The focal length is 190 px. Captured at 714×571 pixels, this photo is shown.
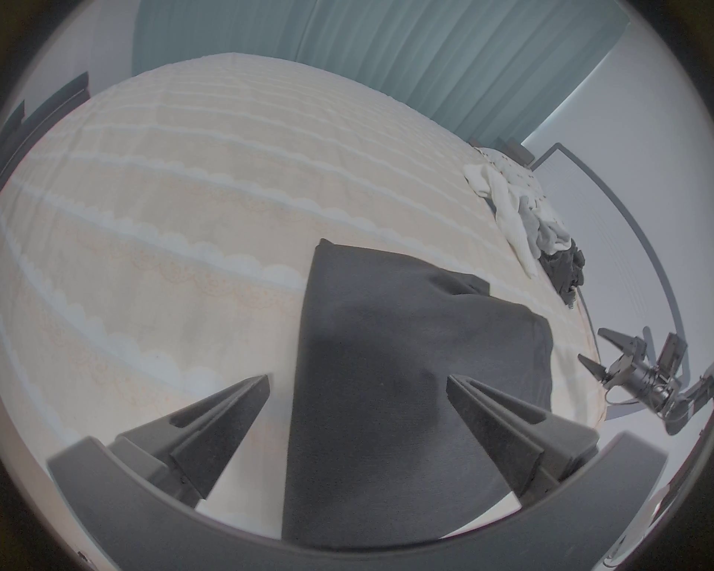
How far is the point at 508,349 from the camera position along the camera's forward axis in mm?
157

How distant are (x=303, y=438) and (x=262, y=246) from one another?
125mm

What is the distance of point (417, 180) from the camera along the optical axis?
0.913ft

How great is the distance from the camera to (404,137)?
1.249 ft

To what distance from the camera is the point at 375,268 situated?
0.131 meters

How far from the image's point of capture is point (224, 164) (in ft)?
0.486

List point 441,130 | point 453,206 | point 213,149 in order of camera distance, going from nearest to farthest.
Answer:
point 213,149, point 453,206, point 441,130

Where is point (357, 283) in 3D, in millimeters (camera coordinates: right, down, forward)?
(1, -2, 124)

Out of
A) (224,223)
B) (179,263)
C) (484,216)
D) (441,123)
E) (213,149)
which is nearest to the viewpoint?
(179,263)

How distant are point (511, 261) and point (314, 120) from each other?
1.419 ft

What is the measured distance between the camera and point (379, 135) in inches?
12.68

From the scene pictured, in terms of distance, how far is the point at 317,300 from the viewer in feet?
0.375

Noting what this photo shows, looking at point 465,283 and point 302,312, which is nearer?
point 302,312

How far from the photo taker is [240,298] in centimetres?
10.9

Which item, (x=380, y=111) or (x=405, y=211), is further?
(x=380, y=111)

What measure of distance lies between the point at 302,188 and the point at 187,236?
11.1 centimetres

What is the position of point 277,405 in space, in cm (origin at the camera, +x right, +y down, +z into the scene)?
(-4.3, 6.5, 9.1)

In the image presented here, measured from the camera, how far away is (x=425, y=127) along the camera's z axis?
0.580 m

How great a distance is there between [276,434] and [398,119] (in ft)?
2.364

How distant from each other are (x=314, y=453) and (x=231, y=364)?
0.211ft

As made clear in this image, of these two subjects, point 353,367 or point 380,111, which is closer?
point 353,367

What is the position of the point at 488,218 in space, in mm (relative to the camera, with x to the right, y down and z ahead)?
(284, -145, 351)

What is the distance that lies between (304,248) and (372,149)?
241 millimetres
